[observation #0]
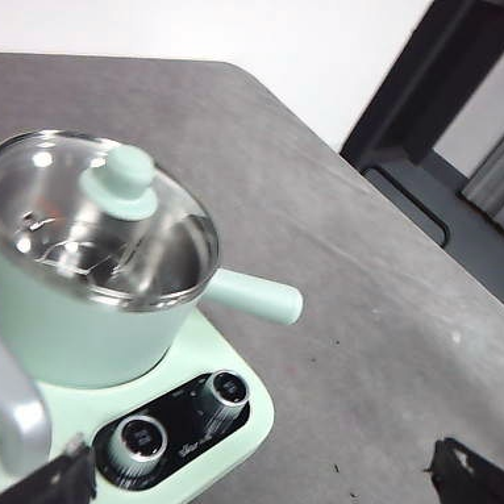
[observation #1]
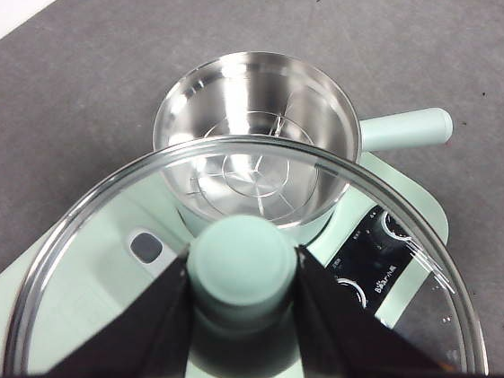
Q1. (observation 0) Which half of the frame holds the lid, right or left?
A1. left

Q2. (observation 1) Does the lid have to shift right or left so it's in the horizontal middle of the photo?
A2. right

